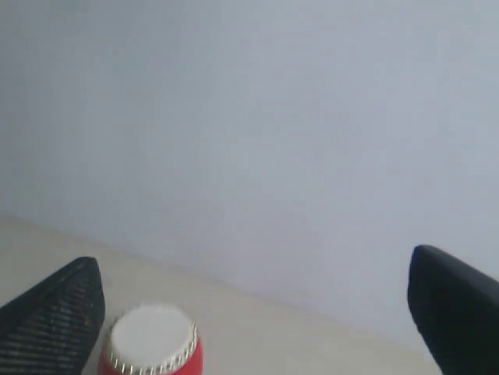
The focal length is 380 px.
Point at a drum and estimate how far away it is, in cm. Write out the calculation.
Position in the image: (153, 340)
Opposite edges: (106, 339), (199, 339)
Size in the image = 199 - 106 = 93 px
Actual size ≈ 12.1 cm
Distance from the camera = focal length * actual size / size in the image = 380 * 12.1 / 93 = 49.4 cm
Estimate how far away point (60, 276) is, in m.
0.103
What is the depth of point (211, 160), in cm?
71.6
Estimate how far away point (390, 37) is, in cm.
53.9
